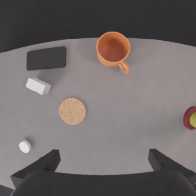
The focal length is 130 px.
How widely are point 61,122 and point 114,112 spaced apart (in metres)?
0.181

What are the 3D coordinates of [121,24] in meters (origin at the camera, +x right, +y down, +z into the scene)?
(0.200, -0.643, 0.993)

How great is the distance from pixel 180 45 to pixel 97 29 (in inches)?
31.68

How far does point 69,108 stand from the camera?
409 mm

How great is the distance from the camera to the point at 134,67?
39.1 centimetres

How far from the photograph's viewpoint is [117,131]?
0.419 meters

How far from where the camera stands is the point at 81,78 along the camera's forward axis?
1.314ft

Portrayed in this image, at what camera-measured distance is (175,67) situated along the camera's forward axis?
386 mm

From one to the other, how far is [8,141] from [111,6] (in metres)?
1.253

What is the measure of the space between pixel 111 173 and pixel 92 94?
315mm

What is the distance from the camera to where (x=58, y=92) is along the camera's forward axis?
0.408 metres

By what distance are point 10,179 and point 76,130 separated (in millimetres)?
505

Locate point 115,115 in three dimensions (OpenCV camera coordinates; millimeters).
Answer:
(56, 56, 412)

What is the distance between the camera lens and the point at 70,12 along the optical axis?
988 mm

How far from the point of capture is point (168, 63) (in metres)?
0.385

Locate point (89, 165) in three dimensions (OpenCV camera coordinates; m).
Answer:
(-0.033, 0.256, 0.440)

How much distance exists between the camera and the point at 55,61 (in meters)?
0.387
